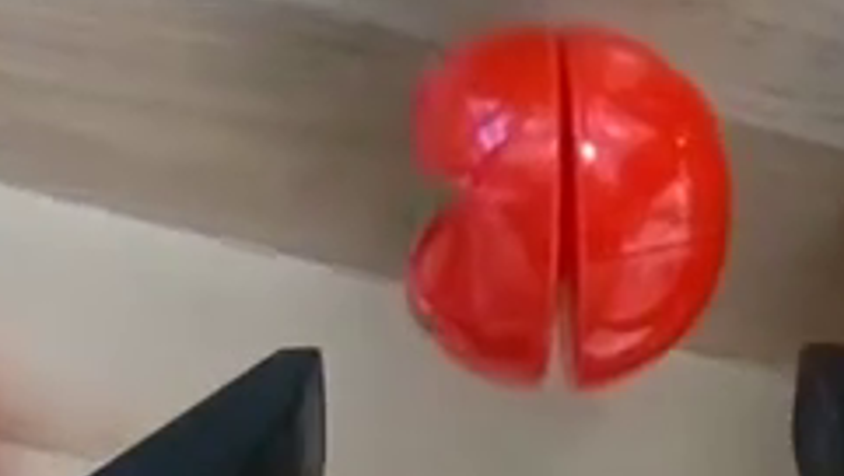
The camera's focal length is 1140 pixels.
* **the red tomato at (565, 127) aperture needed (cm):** 3.9
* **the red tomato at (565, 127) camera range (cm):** 15.2
